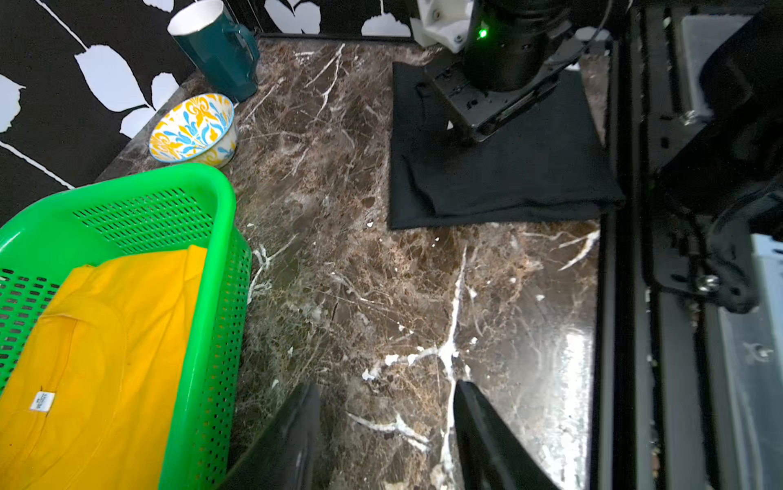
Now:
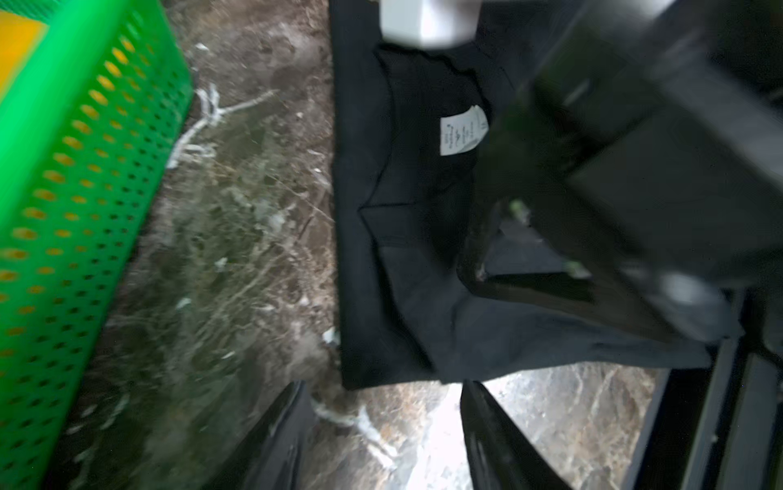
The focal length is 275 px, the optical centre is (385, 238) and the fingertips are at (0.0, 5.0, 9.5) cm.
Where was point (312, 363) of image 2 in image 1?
[359, 396]
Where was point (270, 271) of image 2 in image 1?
[320, 346]
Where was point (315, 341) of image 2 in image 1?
[358, 381]
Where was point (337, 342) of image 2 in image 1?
[371, 378]
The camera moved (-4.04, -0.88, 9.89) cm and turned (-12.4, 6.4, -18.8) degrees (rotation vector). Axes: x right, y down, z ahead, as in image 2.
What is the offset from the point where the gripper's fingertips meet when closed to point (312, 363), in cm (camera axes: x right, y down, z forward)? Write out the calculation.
Same point in image 1: (359, 396)
Lens distortion: small, but non-square pixels can throw off triangulation
Estimated depth ~ 15.7 cm
Right of the camera ~ -4.2 cm
Down from the camera ~ 6.7 cm
Offset = (right, down, depth) - fingertips = (-4.2, 6.7, 15.7) - (0.0, 5.0, 9.5) = (-4.2, 1.7, 6.2) cm
Would the fingertips close on that exact spot? no
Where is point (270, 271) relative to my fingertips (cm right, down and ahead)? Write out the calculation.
Same point in image 1: (320, 346)
Lens distortion: small, but non-square pixels can throw off triangulation
Estimated depth ~ 17.0 cm
Right of the camera = (x - centre x) * depth / focal length = (270 - 385) * 17.0 / 275 = -7.1 cm
Down from the camera = (y - centre y) * depth / focal length = (271 - 238) * 17.0 / 275 = 2.0 cm
Offset = (right, down, depth) - fingertips = (-7.1, 2.0, 17.0) - (0.0, 5.0, 9.5) = (-7.1, -3.0, 7.5) cm
Would the fingertips close on that exact spot? no
